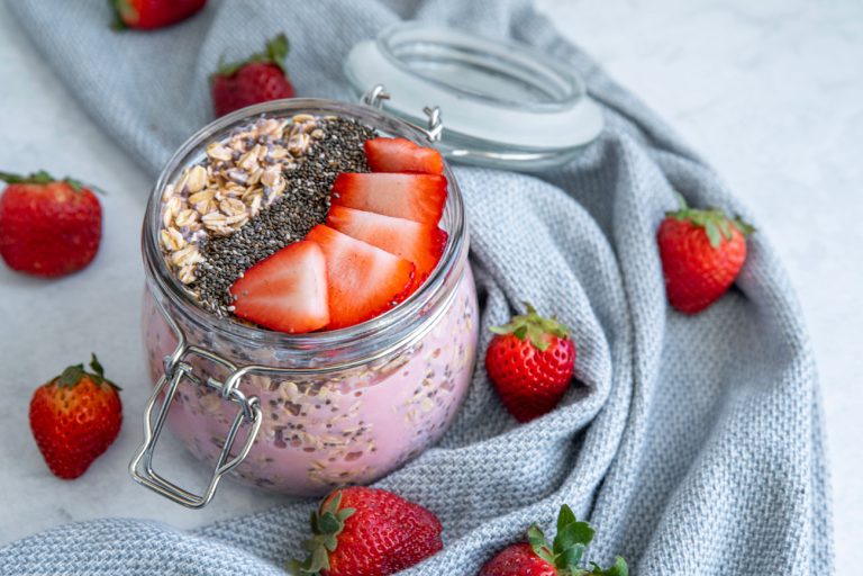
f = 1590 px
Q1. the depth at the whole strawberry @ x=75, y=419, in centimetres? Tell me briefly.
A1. 51.0cm.

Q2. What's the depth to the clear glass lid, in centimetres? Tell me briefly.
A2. Close to 54.9cm.

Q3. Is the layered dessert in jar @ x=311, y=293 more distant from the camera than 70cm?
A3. No.

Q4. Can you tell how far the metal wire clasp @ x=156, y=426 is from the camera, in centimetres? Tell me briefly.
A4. It's roughly 46.7cm from the lens.

